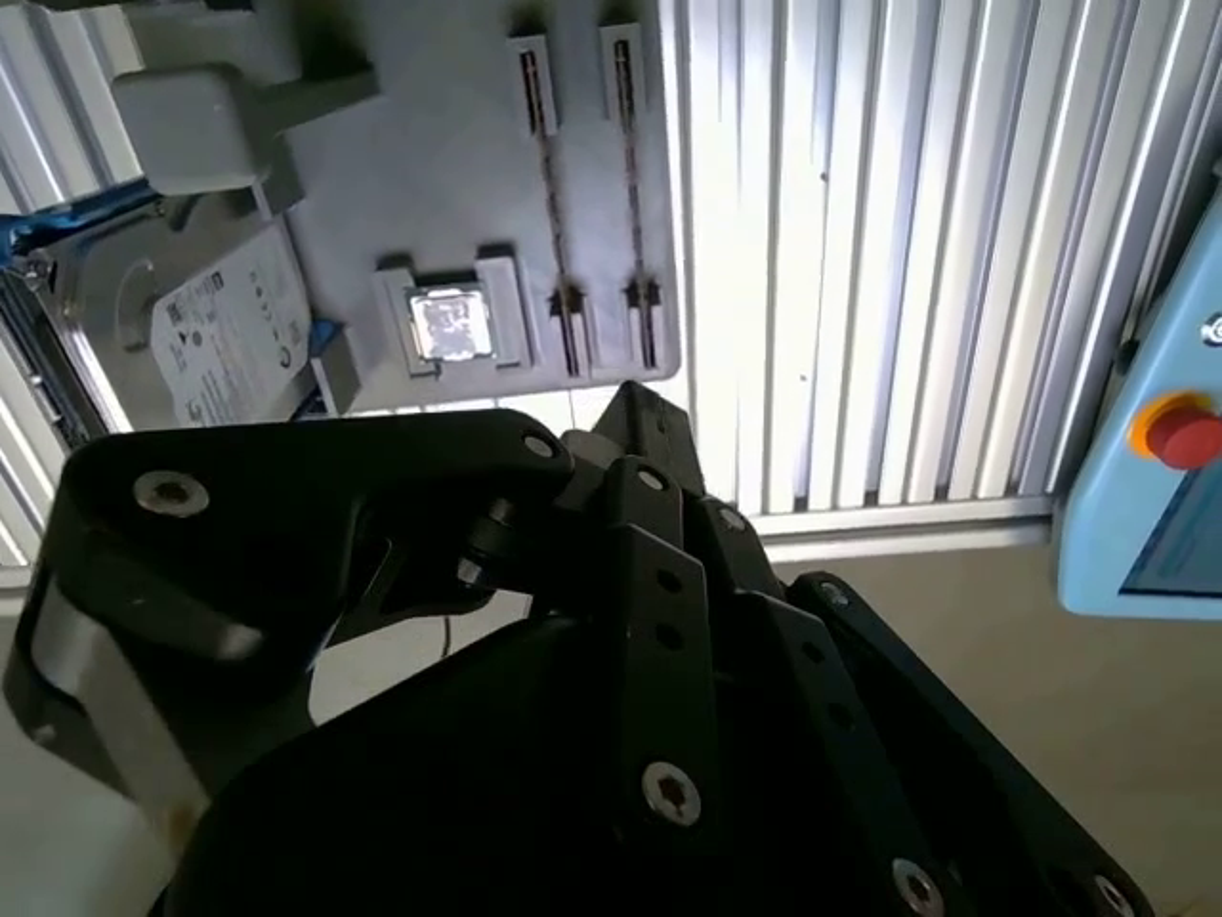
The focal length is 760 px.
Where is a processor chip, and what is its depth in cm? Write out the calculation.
Pixel: (451, 329)
Edges: (413, 329), (486, 319)
Span in the image = sqrt((486 - 413)^2 + (329 - 319)^2) = 74 px
True span: about 3.5 cm
Distance = focal length * true span / span in the image = 760 * 3.5 / 74 = 35.9 cm
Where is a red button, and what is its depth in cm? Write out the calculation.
Pixel: (1180, 438)
Edges: (1183, 405), (1183, 469)
Span in the image = 469 - 405 = 64 px
True span: about 2.9 cm
Distance = focal length * true span / span in the image = 760 * 2.9 / 64 = 34.4 cm
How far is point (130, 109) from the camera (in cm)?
18.6
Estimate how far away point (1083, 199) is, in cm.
33.9
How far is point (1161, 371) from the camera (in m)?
0.343
